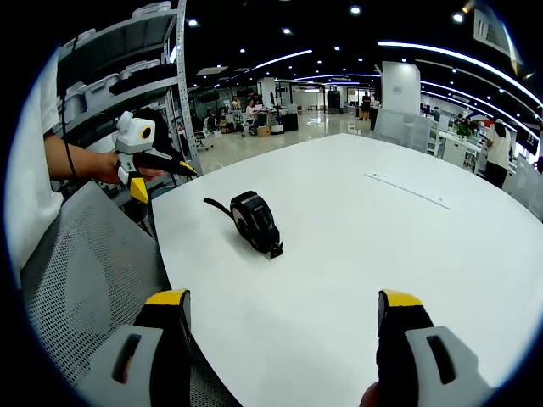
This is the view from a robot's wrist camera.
Prompt: Give the pixel coordinates of the tape measure. Don't guess: give "missing" if it isn't shown.
Response: <256, 220>

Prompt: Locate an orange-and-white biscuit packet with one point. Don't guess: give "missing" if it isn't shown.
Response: missing

